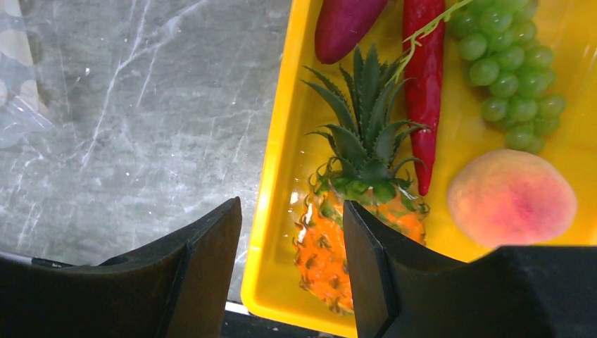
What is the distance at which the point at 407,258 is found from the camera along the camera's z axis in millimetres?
76

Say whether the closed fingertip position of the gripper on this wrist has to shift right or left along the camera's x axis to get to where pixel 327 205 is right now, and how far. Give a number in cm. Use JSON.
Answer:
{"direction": "right", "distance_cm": 2.1}

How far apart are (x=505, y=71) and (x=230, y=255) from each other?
0.741ft

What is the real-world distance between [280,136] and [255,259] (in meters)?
0.100

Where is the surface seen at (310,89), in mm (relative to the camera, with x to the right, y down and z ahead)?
(5, -67, 262)

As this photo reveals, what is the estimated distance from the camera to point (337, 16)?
0.706 feet

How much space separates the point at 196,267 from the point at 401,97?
0.723 ft

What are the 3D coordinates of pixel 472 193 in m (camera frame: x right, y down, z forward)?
(0.124, 0.019, 0.224)

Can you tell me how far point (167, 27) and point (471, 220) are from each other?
297mm

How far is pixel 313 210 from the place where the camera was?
21.4 cm

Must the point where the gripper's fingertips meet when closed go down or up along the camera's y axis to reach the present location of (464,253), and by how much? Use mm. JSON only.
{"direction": "down", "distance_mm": 62}

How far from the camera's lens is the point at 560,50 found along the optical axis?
0.789ft

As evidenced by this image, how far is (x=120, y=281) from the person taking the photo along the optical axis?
52 mm

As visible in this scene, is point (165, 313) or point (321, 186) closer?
point (165, 313)

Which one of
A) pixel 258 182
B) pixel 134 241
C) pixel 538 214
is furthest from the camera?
pixel 134 241

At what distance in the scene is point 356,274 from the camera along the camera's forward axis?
10.8 centimetres

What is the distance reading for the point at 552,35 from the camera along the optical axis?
239mm

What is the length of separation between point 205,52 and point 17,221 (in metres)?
0.283

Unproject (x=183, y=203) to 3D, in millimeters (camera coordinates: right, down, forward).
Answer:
(-121, 36, 305)

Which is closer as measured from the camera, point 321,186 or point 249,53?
point 321,186

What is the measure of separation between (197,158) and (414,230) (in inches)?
8.00

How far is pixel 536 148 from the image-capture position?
240mm

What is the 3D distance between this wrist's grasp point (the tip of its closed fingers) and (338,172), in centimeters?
8.2

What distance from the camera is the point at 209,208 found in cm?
30.3

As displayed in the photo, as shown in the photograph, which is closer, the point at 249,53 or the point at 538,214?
the point at 538,214

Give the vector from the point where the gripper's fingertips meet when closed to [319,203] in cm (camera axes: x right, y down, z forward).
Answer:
(1.7, 0.6, 5.8)

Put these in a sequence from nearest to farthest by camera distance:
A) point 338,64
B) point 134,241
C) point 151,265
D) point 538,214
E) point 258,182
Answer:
1. point 151,265
2. point 538,214
3. point 338,64
4. point 258,182
5. point 134,241
